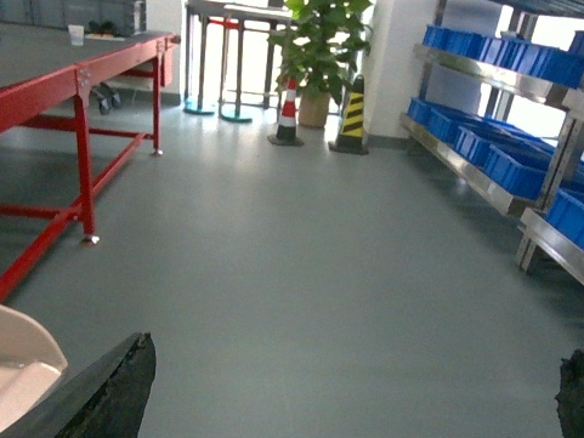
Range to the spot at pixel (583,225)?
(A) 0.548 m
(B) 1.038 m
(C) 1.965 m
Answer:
(C) 1.965 m
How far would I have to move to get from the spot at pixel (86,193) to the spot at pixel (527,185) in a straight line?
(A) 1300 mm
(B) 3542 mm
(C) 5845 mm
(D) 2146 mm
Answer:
(D) 2146 mm
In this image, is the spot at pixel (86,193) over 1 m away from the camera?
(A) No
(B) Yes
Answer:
(B) Yes
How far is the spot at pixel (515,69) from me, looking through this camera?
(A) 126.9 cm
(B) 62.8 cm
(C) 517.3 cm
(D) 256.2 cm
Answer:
(D) 256.2 cm
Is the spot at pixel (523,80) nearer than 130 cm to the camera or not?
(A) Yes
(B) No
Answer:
(B) No
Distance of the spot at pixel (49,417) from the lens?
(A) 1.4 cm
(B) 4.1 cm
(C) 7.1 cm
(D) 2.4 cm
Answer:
(C) 7.1 cm
